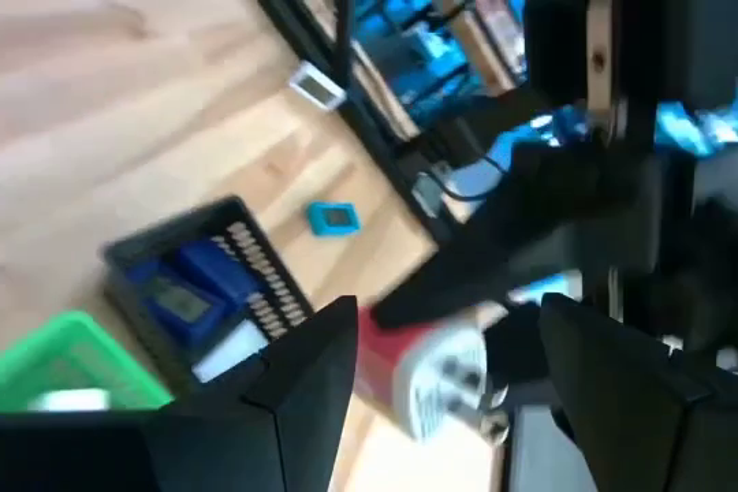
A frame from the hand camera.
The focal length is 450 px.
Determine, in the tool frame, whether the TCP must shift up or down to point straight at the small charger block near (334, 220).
Down

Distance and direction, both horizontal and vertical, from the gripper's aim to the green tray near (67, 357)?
Left 0.203 metres, down 0.088 metres

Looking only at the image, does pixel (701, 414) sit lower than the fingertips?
Yes

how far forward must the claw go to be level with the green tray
0.107 metres

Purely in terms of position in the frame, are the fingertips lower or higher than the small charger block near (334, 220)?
Lower

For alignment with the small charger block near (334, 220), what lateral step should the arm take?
Left 0.105 metres

